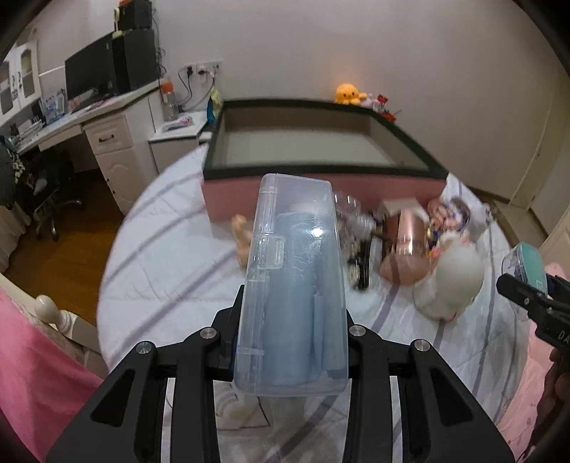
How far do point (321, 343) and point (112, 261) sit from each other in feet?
0.671

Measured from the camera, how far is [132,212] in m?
0.212

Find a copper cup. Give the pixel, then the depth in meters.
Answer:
[406,246], 0.156 meters

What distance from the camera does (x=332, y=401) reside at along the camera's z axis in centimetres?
10.7

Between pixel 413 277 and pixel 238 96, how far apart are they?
4.592 ft

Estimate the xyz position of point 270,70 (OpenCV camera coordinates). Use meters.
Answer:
(-0.059, -0.981, 1.049)

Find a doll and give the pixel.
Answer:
(242,239)

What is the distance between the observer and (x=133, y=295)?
146 mm

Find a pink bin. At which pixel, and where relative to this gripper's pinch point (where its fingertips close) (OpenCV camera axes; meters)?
(314,146), offset (0.052, -0.169, 0.186)

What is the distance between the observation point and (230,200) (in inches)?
7.71

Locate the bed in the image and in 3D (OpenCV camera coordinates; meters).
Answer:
[171, 256], at (-0.094, 0.020, 0.174)

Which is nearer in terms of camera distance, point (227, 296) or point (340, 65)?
point (227, 296)

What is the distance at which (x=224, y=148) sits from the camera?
0.950 feet

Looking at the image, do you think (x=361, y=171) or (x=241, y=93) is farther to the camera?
(x=241, y=93)

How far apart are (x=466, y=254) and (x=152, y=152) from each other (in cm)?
134.7

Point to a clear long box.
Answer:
[294,285]

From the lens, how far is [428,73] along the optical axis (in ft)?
3.093

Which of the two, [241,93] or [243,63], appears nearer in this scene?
[243,63]

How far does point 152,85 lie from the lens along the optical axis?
2.848 ft

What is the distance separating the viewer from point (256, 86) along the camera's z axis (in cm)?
112.8

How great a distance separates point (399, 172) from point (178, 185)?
251mm

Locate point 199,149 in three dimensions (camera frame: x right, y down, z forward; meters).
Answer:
(-0.125, -0.132, 0.309)
